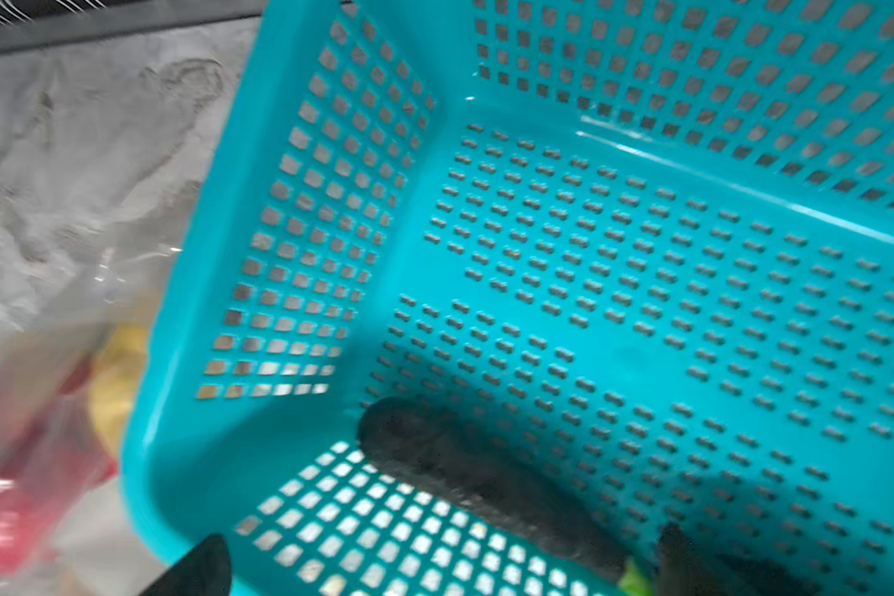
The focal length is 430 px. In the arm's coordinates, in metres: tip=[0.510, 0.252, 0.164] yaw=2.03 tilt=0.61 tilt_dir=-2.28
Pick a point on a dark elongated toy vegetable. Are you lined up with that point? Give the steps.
Dark elongated toy vegetable: at (485, 472)
Going straight down, the gripper lands at: (511, 434)
Offset right in the picture ≈ -0.010 m
Offset up in the picture ≈ -0.011 m
Picture right, in the arm's axes = (cos(yaw), sin(yaw)) = (cos(2.03), sin(2.03)) = (-0.443, 0.896)
Picture up, in the arm's axes = (-sin(yaw), cos(yaw)) = (-0.896, -0.443)
Move = offset right * picture right + offset up * picture up = -0.010 * (-0.443, 0.896) + (-0.011) * (-0.896, -0.443) = (0.014, -0.004) m
Goal = tip + move = (0.510, 0.252) + (0.014, -0.004) = (0.524, 0.248) m
Distance to move = sqrt(0.014^2 + (-0.004)^2) = 0.015 m
Lined up (within 0.02 m)? 0.015 < 0.02, so yes
